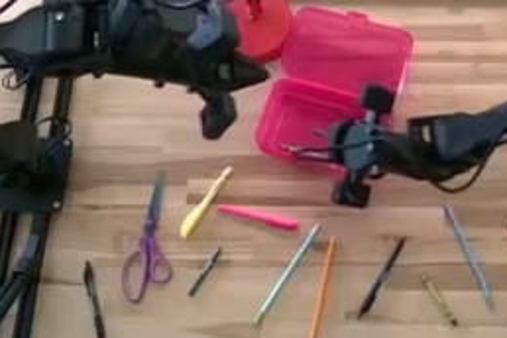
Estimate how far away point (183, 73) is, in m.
0.71
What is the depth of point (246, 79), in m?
0.77
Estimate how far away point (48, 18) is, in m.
0.65
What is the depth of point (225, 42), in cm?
68.9
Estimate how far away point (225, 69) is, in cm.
73.6
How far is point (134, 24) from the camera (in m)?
0.63
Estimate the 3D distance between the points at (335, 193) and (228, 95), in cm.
30.7
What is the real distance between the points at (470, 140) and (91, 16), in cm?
47.5
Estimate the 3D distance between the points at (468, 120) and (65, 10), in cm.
49.7
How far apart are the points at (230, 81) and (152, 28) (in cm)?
14.0
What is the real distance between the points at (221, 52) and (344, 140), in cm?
26.8
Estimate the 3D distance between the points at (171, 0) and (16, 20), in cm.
16.7
